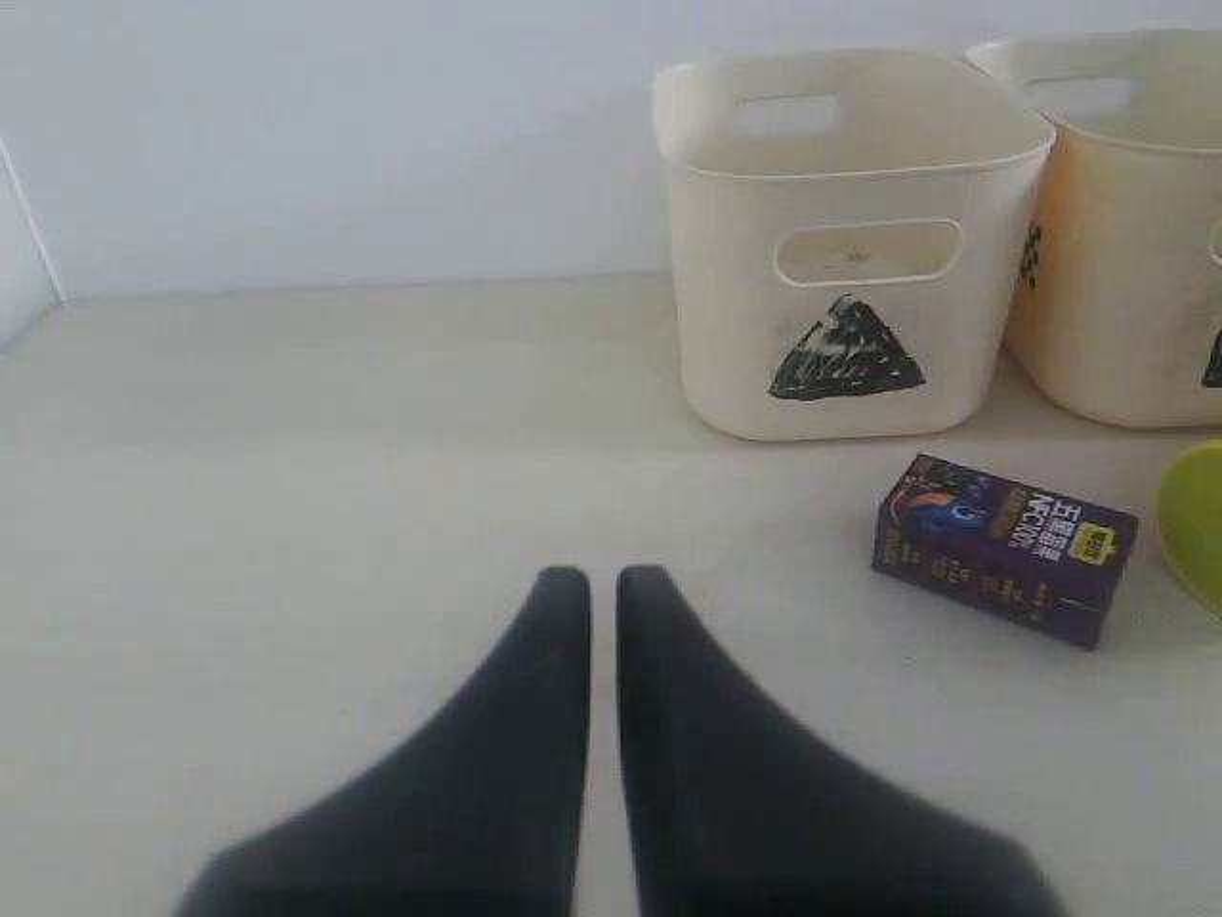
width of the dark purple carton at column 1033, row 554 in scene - 55 millimetres
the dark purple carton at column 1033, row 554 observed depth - 357 millimetres
